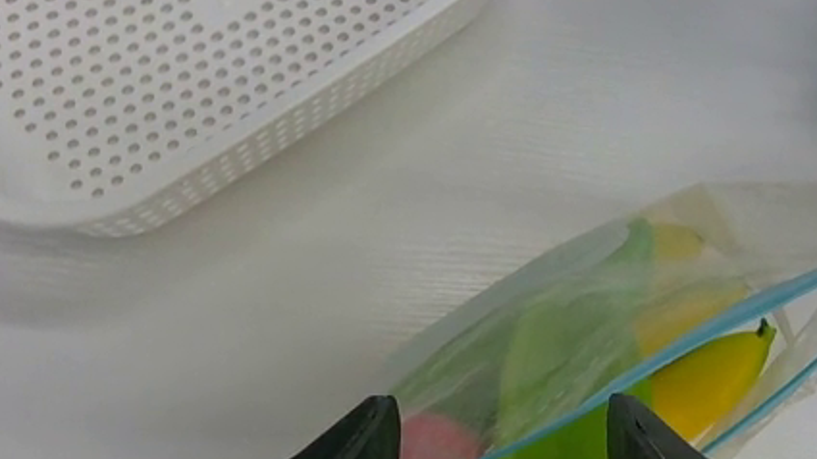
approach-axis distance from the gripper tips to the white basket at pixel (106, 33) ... 31.8 cm
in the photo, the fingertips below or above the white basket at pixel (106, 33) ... below
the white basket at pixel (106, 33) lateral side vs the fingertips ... left
